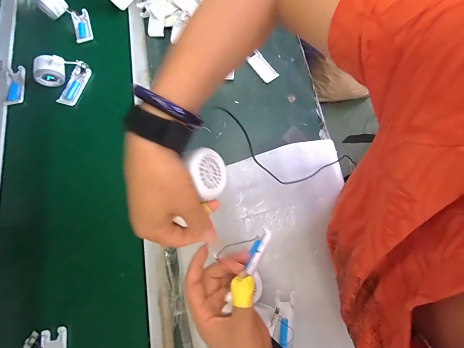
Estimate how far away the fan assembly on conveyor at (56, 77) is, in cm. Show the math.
Opposite edges: (32, 75), (92, 75)
Actual size ≈ 14.4 cm
Apparent size = 92 - 32 = 60 px
Focal length ≈ 270 px
Depth = focal length · actual size / apparent size = 270 · 14.4 / 60 = 64.8 cm
